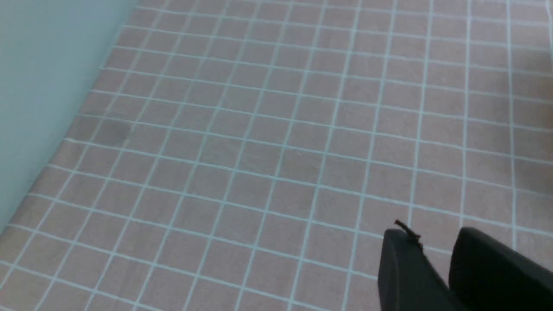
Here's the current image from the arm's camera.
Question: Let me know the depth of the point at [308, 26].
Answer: 0.563m

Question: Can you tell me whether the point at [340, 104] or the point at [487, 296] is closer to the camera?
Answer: the point at [487, 296]

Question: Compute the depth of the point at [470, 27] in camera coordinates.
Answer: 0.526m

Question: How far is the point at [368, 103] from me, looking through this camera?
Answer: 0.479m

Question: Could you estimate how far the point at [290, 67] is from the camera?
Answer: 0.525m

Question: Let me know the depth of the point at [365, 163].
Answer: 0.433m

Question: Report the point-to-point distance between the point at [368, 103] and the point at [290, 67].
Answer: 0.119m

